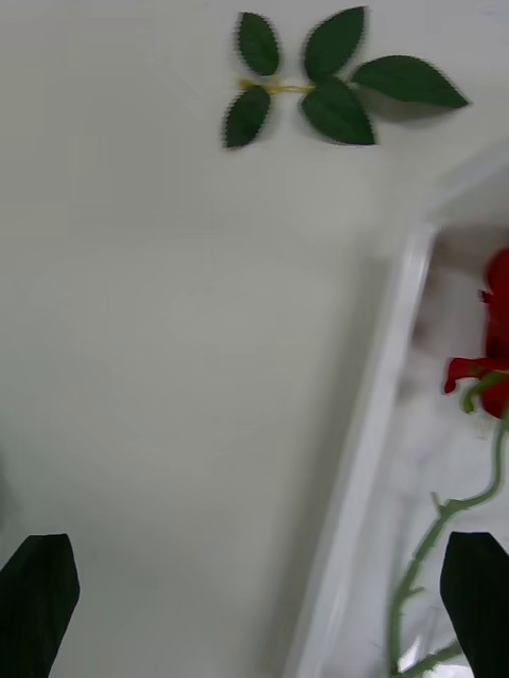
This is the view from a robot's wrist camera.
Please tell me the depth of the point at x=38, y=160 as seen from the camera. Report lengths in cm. 31.9 centimeters
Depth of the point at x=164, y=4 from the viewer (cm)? 30.6 centimeters
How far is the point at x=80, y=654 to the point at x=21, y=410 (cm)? 17.8 centimeters
